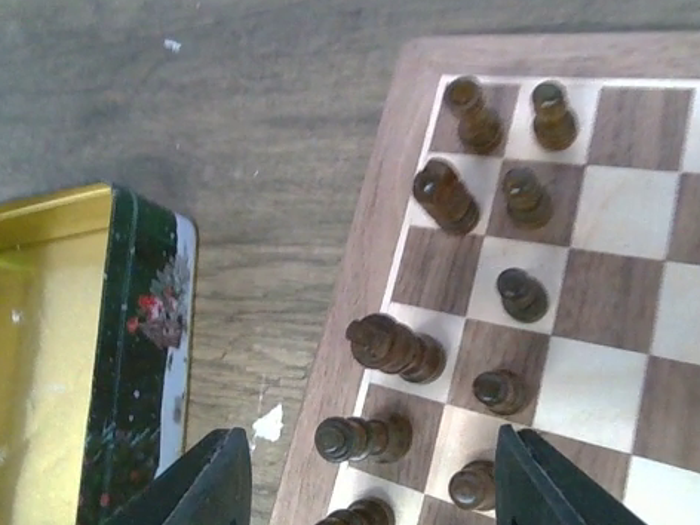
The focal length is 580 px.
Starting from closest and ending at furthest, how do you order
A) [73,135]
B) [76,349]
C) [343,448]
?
[343,448]
[76,349]
[73,135]

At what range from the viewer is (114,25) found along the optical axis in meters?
0.379

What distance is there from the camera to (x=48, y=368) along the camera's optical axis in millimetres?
317

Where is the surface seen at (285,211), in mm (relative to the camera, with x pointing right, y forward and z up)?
(-31, 282, 25)

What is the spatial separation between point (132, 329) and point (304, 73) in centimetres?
15.4

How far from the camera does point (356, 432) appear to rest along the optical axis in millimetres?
167

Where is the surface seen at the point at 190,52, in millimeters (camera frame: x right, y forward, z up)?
(-94, 341, 124)

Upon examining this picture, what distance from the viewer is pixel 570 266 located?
0.637ft

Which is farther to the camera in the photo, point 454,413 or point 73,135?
point 73,135

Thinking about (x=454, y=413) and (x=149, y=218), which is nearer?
(x=454, y=413)

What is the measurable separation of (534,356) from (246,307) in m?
0.139

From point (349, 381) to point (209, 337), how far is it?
92 mm

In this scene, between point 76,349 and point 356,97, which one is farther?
point 76,349

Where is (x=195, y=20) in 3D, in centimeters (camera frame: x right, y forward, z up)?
(-9.3, 34.8, 14.6)

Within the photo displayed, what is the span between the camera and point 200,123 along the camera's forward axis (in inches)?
12.66

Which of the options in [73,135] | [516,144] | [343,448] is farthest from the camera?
[73,135]

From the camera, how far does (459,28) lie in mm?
268

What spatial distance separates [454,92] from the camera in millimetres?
195

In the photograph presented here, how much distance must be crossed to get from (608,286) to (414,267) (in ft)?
0.224

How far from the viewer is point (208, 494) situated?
73mm

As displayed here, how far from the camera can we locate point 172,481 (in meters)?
0.073

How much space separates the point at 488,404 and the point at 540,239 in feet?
0.211

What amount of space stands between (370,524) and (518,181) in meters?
0.119
